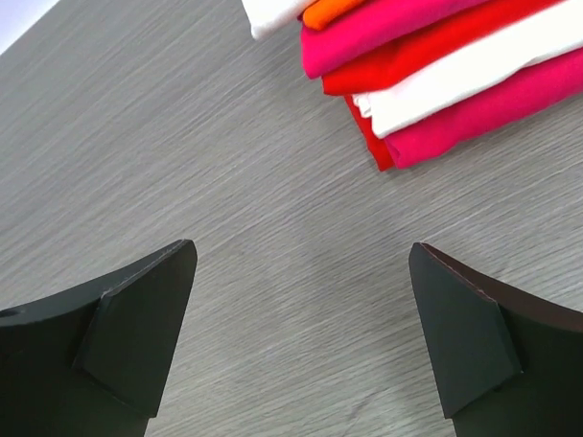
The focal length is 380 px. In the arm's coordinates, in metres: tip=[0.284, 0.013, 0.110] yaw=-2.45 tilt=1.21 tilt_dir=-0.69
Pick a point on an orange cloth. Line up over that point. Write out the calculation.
Orange cloth: pixel (314, 17)
Spot straight below the gripper: (369, 275)
Offset right in the image ≈ 0.011 m, ignoring height (the point only appears left of the landing spot because of the viewpoint)
Offset up in the image ≈ 0.103 m
Image right, in the arm's axes = (cos(yaw), sin(yaw)) = (cos(-2.45), sin(-2.45)) = (-0.770, -0.638)
Image up, in the arm's axes = (-sin(yaw), cos(yaw)) = (0.638, -0.770)
Move = offset right · image right + offset up · image up = 0.011 · (-0.770, -0.638) + 0.103 · (0.638, -0.770) = (0.057, -0.086) m
Goal = tip + move = (0.284, 0.013) + (0.057, -0.086) = (0.341, -0.073) m
Length of the move = √(0.057² + (-0.086)²) = 0.103 m
Lined up already (within 0.02 m)? 0.103 ≥ 0.02, so no
